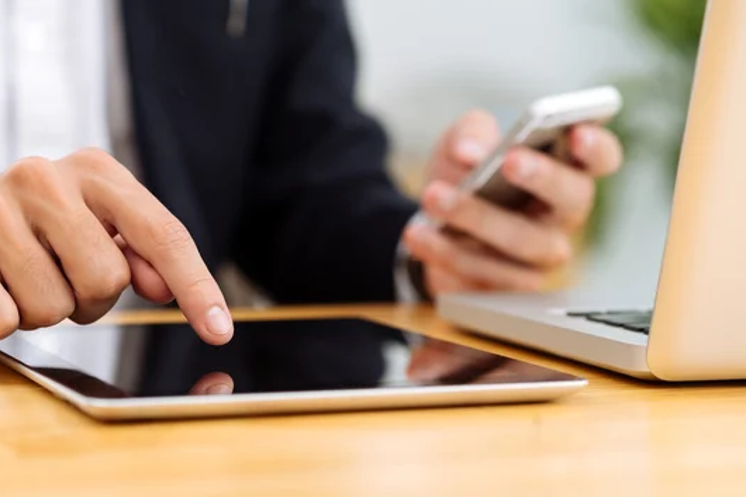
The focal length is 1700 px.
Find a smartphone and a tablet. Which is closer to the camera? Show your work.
Smartphone: at (541, 138), depth ≈ 100.4 cm
Tablet: at (268, 369), depth ≈ 73.6 cm
Compare the depths: 73.6 < 100.4
Closer: tablet
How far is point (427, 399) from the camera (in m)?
0.685
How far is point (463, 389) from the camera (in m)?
0.686
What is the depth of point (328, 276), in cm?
134.2
